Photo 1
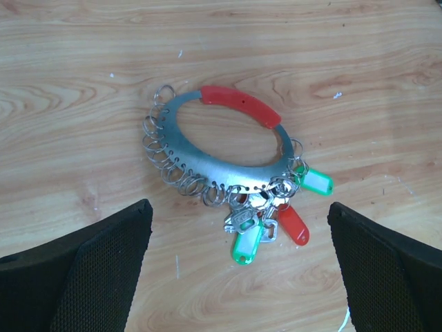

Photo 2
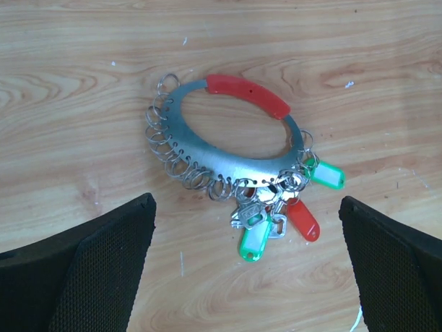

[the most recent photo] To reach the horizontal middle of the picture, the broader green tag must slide left.
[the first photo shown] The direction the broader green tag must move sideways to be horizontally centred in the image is left.
